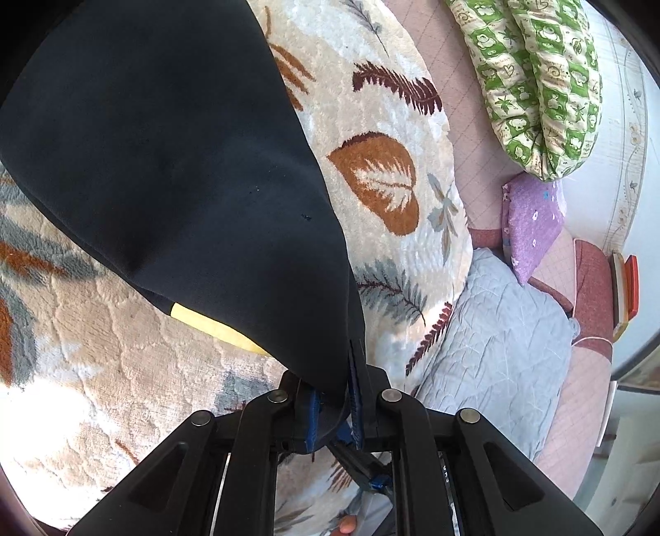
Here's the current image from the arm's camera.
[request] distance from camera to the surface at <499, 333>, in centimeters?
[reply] 42.6 cm
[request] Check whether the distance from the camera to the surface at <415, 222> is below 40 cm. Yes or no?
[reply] yes
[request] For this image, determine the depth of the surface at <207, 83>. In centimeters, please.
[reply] 7.5 cm
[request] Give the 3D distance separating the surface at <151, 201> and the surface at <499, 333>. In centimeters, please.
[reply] 55.3 cm
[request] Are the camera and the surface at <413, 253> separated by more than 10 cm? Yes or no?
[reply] yes
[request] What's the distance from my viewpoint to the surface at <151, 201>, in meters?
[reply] 0.077 m
